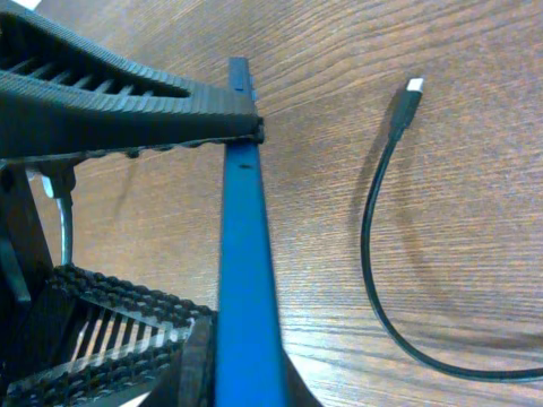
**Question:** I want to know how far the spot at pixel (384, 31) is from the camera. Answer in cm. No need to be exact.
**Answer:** 20 centimetres.

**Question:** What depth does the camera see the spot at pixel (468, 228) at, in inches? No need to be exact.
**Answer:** 7 inches.

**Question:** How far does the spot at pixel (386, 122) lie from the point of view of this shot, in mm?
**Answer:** 204 millimetres.

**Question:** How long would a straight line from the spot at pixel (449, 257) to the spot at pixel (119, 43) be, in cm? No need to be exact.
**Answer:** 34 centimetres.

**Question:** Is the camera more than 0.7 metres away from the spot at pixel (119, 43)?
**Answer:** Nope.

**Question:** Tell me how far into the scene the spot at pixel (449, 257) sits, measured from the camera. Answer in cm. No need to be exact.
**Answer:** 19 centimetres.

